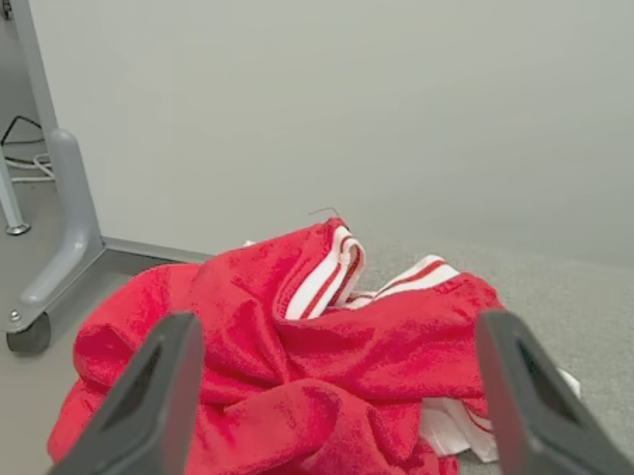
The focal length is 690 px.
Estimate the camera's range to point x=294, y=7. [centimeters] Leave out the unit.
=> 73.8
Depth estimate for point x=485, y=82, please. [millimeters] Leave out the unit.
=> 719
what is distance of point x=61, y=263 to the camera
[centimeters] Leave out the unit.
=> 98.7
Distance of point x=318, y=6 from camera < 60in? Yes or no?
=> Yes.
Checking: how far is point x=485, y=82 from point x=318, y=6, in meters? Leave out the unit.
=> 0.191
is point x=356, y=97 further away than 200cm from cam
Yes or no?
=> No.
